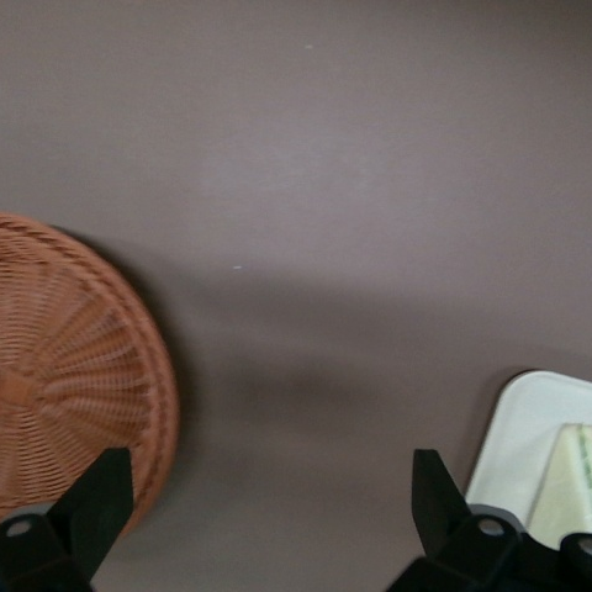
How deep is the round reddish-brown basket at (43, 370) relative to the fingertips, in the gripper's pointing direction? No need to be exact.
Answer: 24 cm
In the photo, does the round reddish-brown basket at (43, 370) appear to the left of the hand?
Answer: yes
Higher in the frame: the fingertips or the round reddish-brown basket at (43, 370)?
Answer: the round reddish-brown basket at (43, 370)
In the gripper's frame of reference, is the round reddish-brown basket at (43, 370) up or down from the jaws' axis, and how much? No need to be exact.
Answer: 4 cm down
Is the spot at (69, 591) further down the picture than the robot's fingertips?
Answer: yes
